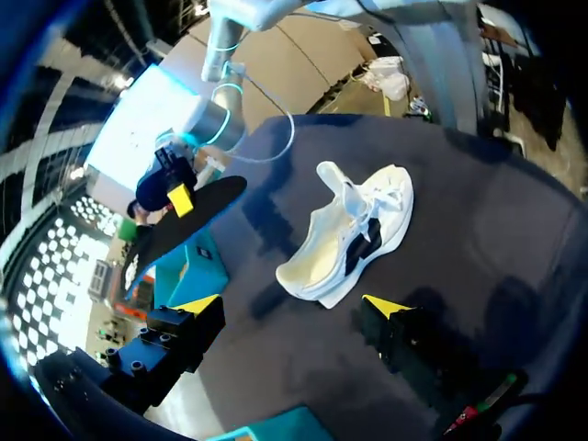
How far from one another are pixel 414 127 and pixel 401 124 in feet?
0.127

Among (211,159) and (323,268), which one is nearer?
(323,268)

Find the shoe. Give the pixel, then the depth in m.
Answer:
[354,234], 0.260 m

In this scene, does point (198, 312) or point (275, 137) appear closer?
point (198, 312)

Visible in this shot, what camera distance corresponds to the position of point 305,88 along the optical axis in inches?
80.40

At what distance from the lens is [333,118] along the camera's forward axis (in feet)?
1.910

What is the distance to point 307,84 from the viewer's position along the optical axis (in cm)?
201.0

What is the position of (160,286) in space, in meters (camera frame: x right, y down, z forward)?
(-0.548, 0.254, 0.643)

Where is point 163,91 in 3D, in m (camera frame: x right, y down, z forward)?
(-1.111, -1.149, 1.089)

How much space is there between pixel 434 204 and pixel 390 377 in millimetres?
299

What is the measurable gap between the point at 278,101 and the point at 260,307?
89.25 inches

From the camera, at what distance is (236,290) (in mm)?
507

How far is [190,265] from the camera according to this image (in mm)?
459

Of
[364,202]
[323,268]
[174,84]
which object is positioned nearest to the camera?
[364,202]

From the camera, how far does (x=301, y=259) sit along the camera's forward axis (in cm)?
31.4

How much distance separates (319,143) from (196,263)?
1.673 ft

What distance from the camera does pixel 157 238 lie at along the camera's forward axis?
0.643 feet

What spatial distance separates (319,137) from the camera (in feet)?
1.909
